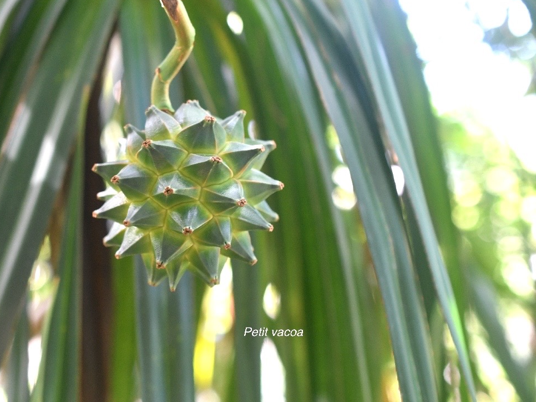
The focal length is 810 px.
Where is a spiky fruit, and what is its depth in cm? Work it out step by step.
Position in the image: (187, 192)
Endpoints: (122, 257), (243, 111)
Size in pixels = √((243 − 122)² + (257 − 111)²) = 190 px
Physical size ≈ 7.1 cm
Distance = focal length × physical size ÷ size in pixels = 810 × 7.1 ÷ 190 = 30.3 cm
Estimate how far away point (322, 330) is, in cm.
36.4
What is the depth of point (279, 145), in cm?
39.4
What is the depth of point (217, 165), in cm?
30.0
